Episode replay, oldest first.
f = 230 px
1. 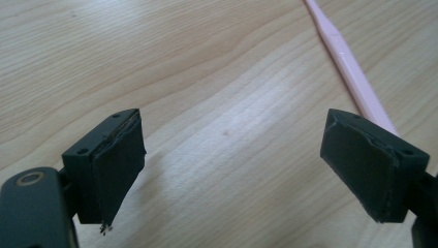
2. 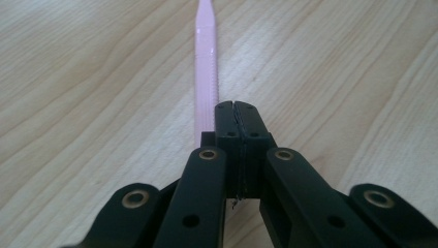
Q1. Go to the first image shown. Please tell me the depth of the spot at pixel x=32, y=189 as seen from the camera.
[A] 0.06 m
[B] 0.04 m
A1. [A] 0.06 m

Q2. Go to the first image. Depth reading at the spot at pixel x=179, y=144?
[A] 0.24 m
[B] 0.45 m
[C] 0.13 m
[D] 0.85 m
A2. [C] 0.13 m

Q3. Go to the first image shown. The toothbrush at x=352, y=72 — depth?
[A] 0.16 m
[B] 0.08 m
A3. [A] 0.16 m

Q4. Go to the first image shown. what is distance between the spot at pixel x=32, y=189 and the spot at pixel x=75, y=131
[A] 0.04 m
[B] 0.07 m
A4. [B] 0.07 m

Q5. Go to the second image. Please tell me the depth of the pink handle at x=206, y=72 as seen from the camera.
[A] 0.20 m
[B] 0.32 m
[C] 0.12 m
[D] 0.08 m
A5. [C] 0.12 m

